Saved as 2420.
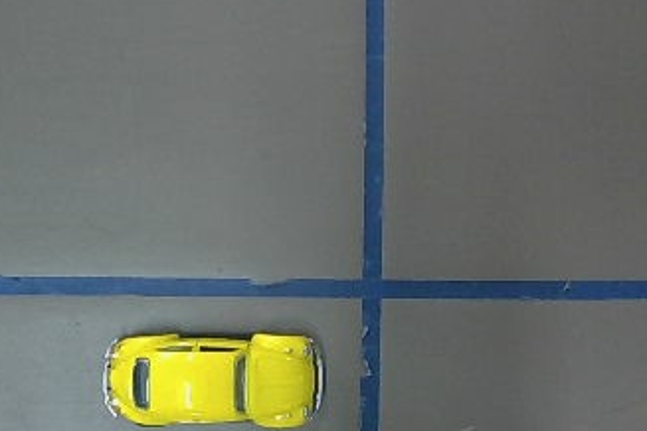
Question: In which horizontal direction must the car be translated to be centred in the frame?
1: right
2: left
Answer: 1

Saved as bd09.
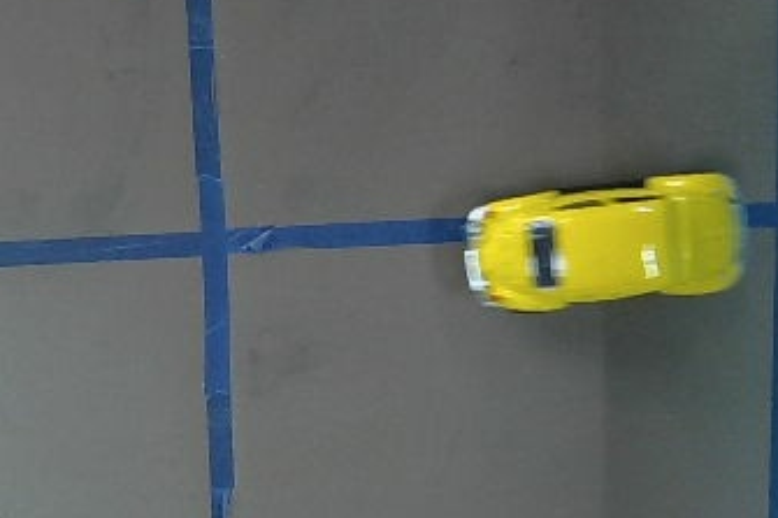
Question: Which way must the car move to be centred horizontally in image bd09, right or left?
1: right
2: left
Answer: 2

